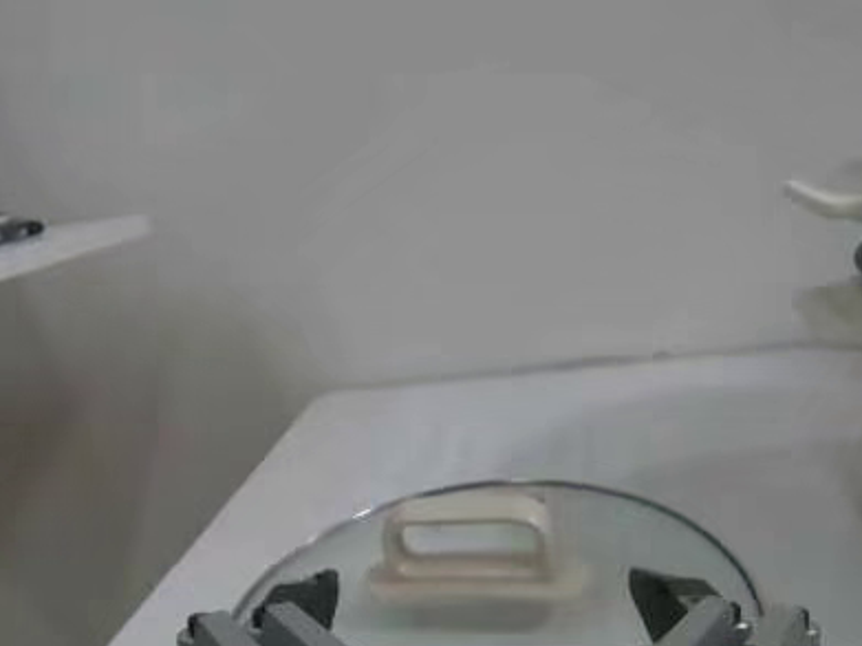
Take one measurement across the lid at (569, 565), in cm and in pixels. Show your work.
True span ≈ 27.7 cm
Edges: (276, 565), (739, 565)
Span in the image = 739 - 276 = 463 px
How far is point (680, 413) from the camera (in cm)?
58.3
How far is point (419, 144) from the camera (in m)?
0.665
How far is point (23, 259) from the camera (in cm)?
47.5
